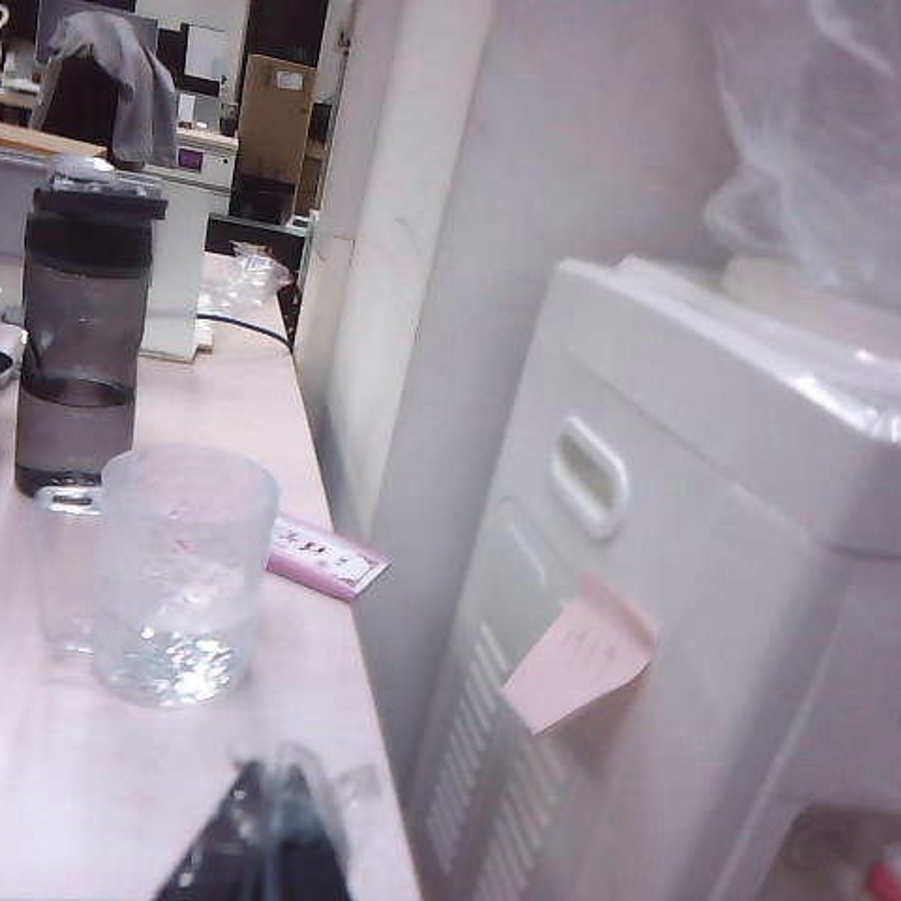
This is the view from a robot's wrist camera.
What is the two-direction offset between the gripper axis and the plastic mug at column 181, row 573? 6.6 cm to the left, then 14.6 cm down.
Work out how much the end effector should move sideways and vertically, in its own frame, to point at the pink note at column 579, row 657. 11.6 cm to the right, then 20.3 cm down.
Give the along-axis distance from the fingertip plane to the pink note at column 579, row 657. 24.4 cm.
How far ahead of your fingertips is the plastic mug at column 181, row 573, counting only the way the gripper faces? 23.3 cm.
